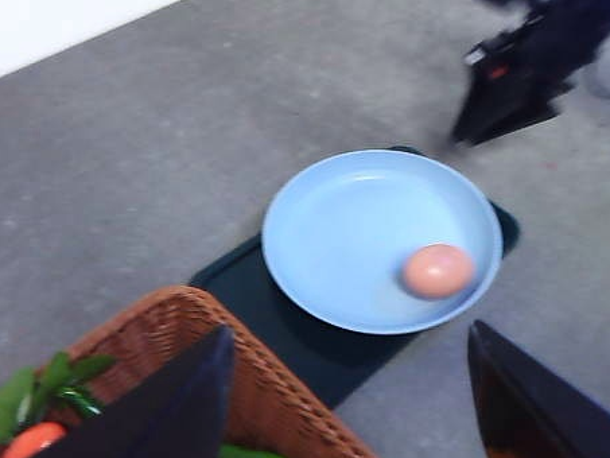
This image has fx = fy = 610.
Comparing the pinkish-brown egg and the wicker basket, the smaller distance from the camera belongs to the wicker basket.
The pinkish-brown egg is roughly 2.3 in across.
